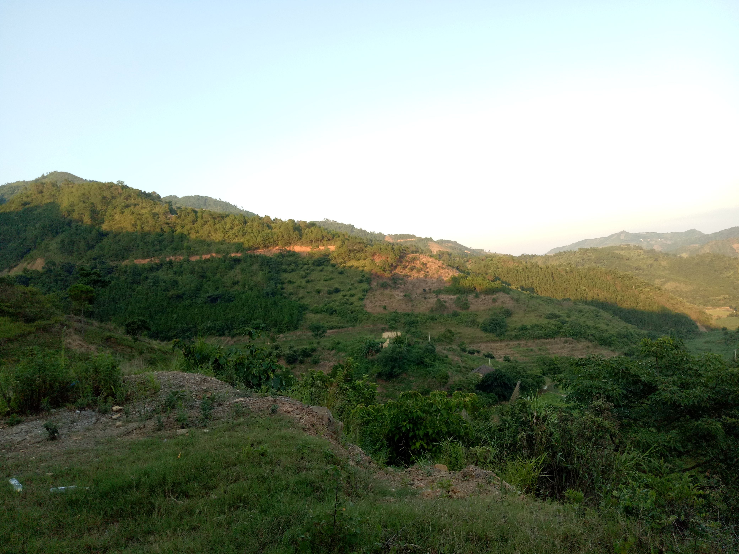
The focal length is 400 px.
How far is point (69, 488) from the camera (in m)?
2.838
